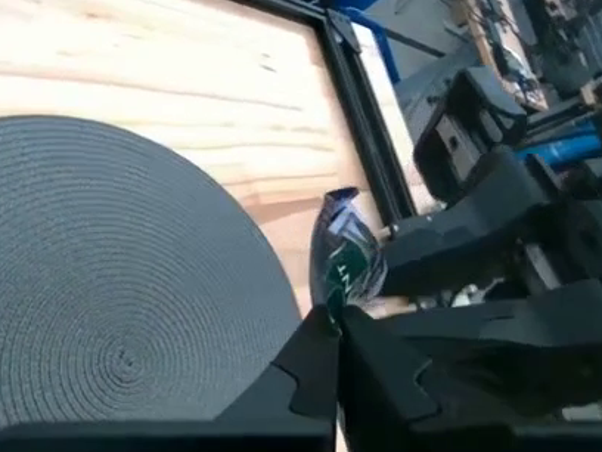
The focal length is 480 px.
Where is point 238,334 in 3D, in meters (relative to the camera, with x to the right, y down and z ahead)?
(-0.055, 0.095, 0.414)

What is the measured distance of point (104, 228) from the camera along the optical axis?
35.3 centimetres

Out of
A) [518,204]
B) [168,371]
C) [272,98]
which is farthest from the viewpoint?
[272,98]

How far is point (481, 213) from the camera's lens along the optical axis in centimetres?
17.3

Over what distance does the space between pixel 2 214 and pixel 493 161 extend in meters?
0.293

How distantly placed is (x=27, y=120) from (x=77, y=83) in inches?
2.33

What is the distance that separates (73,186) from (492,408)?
1.139ft

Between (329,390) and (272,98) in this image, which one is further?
(272,98)

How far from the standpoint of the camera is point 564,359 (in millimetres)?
147

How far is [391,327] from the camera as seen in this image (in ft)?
0.466

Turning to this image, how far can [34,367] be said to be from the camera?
288 millimetres

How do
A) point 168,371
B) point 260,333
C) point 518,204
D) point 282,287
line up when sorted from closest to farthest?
point 518,204 < point 168,371 < point 260,333 < point 282,287

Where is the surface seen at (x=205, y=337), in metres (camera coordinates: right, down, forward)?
(-0.078, 0.092, 0.388)

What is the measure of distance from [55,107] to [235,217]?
17.6cm

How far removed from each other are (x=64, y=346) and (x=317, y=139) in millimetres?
400

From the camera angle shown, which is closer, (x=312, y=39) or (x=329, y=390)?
(x=329, y=390)

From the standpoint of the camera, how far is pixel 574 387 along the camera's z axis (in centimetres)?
15.2

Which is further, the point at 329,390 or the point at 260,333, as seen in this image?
the point at 260,333

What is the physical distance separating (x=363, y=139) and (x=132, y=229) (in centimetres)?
40.0

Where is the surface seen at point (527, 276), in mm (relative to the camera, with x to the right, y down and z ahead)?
(87, 20, 184)

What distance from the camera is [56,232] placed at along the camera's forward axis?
1.069 ft

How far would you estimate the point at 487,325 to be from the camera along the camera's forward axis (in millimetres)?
145

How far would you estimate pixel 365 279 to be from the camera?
0.368 ft
